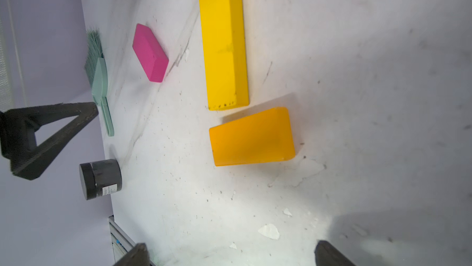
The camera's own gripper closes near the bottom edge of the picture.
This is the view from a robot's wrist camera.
Q1. Sideways adjustment for the amber-yellow block at (220,7) (m)? Tell me briefly.
A1. That's 0.008 m left.

Q2. How far laterally do the gripper fingers have to travel to be aligned with the magenta block at (153,59) (m)? Tell me briefly.
A2. For the magenta block at (153,59): 0.083 m left.

